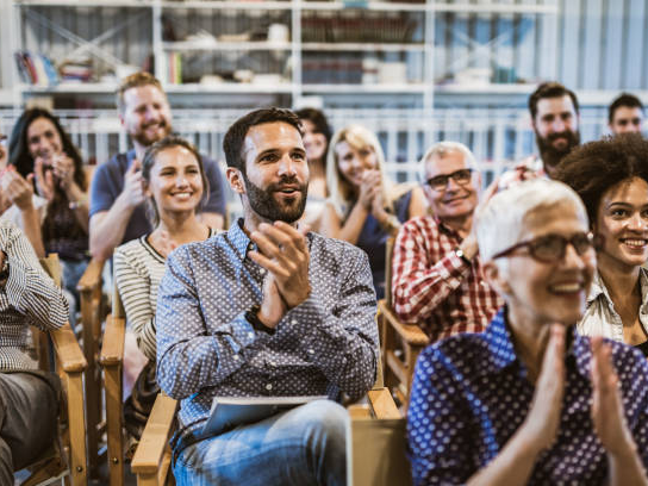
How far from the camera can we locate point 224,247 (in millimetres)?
1761

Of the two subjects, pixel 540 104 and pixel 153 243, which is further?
pixel 540 104

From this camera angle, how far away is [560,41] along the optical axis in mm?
7399

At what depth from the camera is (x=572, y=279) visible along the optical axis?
107 cm

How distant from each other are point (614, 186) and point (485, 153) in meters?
5.86

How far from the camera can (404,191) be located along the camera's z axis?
3389 mm

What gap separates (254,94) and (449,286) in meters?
5.39

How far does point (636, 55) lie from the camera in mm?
7483

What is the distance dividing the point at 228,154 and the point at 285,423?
2.56ft

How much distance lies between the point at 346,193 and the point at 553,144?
3.38 feet

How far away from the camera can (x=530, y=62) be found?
24.3ft

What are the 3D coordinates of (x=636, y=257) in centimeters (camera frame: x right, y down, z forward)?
(76, 4, 169)

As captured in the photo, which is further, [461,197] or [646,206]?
[461,197]

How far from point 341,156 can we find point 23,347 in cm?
175

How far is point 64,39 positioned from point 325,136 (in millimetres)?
4239

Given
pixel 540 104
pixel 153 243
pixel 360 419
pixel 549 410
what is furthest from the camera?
pixel 540 104

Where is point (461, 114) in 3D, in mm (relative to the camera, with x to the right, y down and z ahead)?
(1445, -1345, 7320)

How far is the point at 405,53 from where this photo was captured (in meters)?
7.29

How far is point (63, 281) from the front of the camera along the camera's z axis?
10.8 ft

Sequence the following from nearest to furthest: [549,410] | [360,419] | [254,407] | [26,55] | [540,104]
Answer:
[549,410]
[360,419]
[254,407]
[540,104]
[26,55]

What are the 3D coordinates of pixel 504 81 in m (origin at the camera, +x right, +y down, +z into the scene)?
(1.84, -1.64, 7.08)

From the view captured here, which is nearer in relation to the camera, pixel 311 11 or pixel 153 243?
pixel 153 243

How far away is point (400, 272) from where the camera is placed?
95.0 inches
